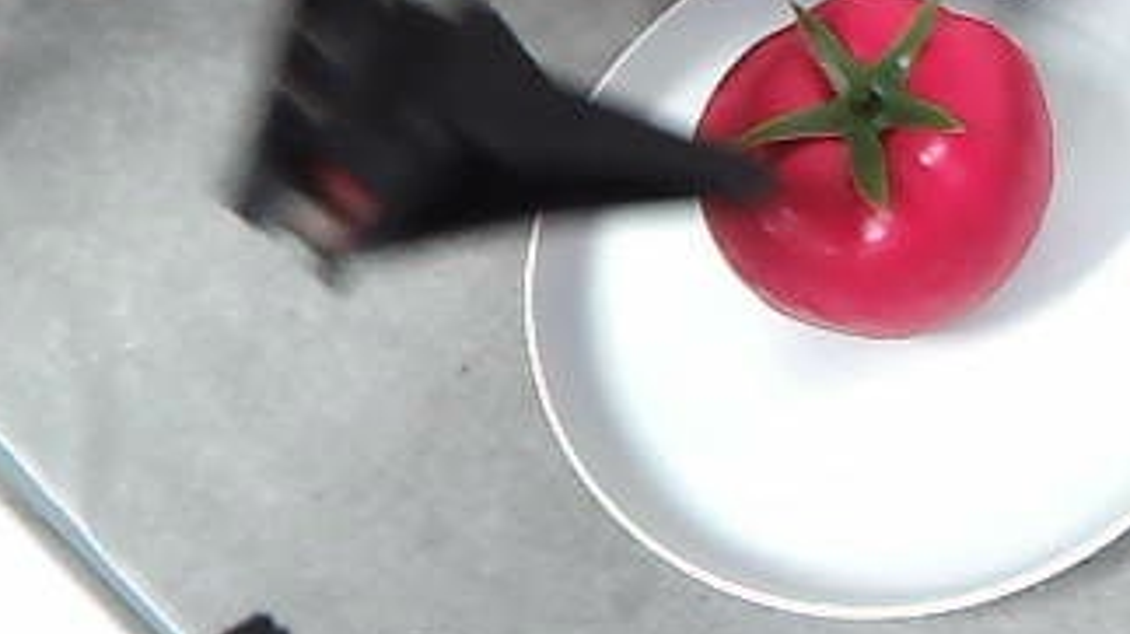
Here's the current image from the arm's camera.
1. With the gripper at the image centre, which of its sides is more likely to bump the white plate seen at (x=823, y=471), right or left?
right
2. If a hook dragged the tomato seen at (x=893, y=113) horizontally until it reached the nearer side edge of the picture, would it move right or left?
right
